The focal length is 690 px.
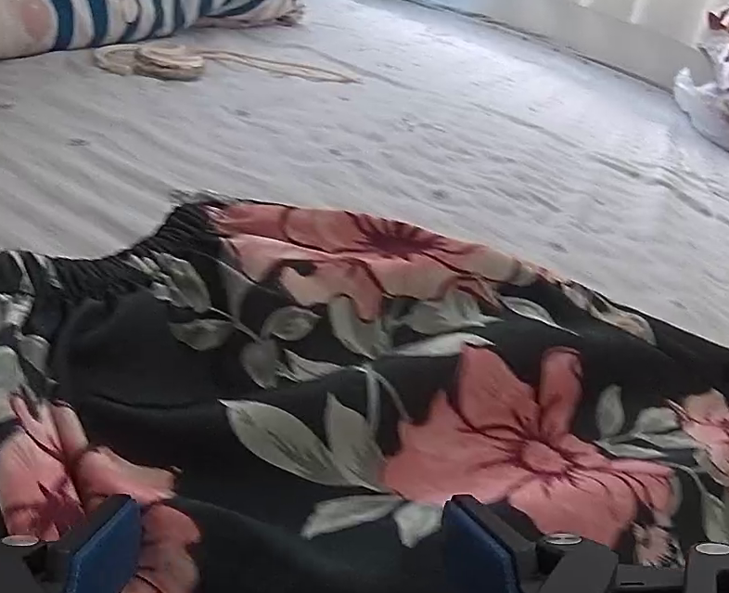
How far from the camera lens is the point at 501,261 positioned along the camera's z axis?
0.28 m

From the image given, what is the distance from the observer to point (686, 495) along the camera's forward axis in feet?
0.72

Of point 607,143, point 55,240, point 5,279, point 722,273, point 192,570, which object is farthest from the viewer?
point 607,143

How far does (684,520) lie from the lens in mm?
214

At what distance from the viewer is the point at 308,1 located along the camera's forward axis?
123.5cm

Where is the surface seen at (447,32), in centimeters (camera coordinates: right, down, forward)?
(17.2, -52.6, 130.9)

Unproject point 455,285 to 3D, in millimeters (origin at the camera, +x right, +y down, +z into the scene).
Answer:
(36, -5, 271)

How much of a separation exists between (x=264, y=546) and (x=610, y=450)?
0.15m

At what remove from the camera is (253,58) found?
0.68 meters

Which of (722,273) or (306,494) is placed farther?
(722,273)

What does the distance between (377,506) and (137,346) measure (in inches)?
3.30

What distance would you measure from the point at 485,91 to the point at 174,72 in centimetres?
43.3

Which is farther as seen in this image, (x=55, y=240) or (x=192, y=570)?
(x=55, y=240)

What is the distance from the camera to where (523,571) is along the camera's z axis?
0.316 feet

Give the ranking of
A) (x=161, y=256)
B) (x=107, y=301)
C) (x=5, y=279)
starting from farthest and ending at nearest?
(x=161, y=256), (x=107, y=301), (x=5, y=279)

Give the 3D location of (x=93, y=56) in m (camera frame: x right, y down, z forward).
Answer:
(-0.240, -0.221, 0.568)

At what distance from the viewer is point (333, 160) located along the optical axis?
45.7cm

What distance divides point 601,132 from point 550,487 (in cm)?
73.6

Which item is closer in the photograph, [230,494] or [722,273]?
[230,494]

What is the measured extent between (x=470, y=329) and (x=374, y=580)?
0.11 metres

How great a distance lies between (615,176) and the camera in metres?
0.64

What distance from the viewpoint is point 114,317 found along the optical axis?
19.2 cm

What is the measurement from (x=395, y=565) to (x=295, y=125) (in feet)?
1.28
